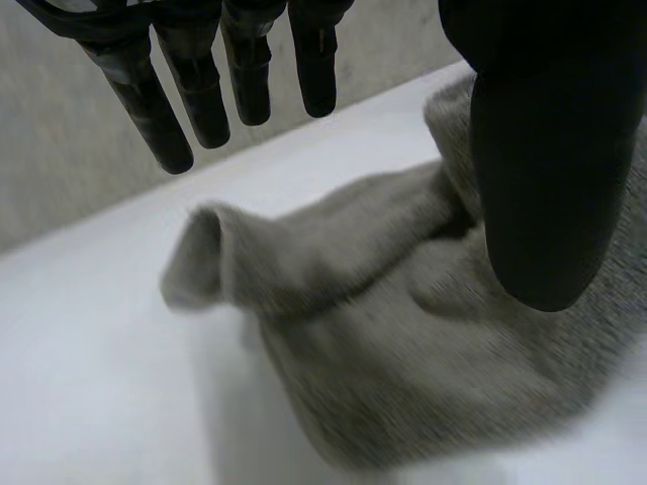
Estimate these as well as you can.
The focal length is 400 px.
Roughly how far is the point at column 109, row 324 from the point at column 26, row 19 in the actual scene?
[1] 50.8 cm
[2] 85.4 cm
1
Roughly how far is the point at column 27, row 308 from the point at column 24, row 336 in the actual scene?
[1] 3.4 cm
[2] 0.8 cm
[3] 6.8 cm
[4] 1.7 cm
3
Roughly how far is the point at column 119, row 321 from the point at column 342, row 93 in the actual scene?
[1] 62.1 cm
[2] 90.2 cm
1
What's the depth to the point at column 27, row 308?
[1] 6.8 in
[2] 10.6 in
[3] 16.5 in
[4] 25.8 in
3
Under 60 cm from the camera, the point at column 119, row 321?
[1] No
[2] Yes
2
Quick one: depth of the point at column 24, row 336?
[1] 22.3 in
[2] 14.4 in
2
